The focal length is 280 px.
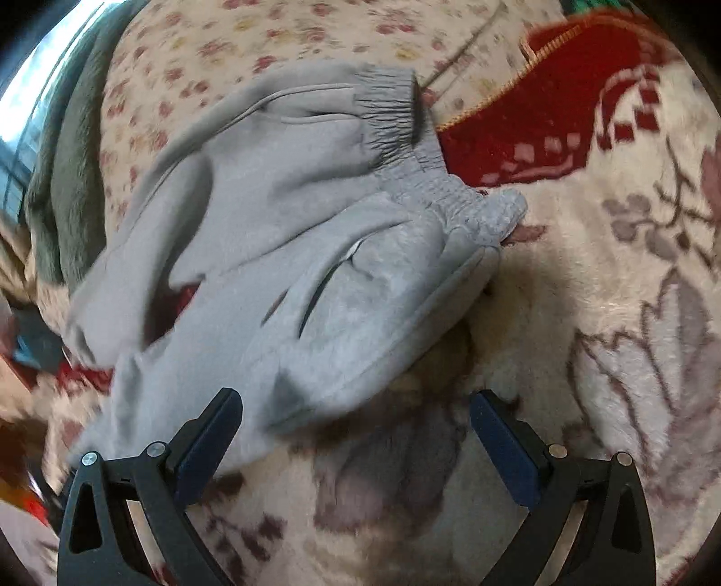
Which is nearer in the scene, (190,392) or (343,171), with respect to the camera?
(190,392)

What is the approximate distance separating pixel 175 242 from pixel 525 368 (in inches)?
15.30

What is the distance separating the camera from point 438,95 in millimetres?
234

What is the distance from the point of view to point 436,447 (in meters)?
0.109

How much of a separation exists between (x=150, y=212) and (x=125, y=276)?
115 millimetres

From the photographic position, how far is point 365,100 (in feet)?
0.624

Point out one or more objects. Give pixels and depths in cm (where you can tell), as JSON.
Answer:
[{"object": "pants", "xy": [315, 280], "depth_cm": 16.3}, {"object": "small-flower quilt", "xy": [253, 49]}, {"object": "blanket", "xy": [563, 99]}]

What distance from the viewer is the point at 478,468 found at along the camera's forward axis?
0.311 feet

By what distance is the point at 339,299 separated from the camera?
157 mm

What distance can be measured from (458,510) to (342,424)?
2.88 inches

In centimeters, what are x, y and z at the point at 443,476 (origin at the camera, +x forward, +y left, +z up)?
(10.0, -3.7, -7.2)

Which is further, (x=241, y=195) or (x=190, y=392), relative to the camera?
(x=241, y=195)

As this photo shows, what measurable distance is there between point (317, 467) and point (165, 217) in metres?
0.331

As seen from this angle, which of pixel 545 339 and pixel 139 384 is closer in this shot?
pixel 545 339

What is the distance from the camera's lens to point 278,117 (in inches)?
8.78

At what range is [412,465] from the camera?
10.8 centimetres

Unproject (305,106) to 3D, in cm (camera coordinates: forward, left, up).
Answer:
(20.7, 4.9, 19.4)

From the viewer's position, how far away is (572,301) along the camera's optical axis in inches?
4.50
